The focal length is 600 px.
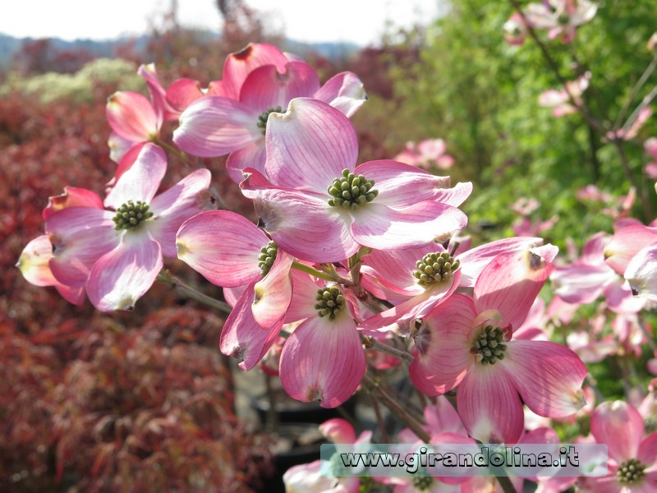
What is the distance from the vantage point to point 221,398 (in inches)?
65.2

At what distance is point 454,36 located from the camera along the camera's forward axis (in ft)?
13.7

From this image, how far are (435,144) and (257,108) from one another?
168cm

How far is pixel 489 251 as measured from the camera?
40 centimetres

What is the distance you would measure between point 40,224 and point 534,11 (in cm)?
168

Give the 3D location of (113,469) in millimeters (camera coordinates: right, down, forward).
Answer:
(-563, 585, 1576)

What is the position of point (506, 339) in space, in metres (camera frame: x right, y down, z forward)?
(0.11, 0.06, 0.37)

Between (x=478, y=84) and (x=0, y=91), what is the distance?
5.18 meters

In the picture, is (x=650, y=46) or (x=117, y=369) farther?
(x=117, y=369)

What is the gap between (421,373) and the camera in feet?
1.20

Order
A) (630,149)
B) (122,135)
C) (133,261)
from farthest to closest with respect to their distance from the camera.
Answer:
(630,149), (122,135), (133,261)

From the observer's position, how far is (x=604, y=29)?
2203 millimetres

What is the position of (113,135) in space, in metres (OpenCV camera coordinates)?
(-0.20, -0.11, 0.57)

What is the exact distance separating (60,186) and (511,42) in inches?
62.7

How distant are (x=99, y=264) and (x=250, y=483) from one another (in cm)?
181

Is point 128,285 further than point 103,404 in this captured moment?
No

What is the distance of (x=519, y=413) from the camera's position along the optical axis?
385 millimetres

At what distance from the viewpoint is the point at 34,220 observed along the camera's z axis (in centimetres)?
205

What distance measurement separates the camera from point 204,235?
380 millimetres

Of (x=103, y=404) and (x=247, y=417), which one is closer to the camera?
(x=103, y=404)

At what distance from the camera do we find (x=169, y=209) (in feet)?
1.53

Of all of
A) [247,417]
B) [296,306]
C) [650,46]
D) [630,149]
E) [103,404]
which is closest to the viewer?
[296,306]

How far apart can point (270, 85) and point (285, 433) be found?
2355mm
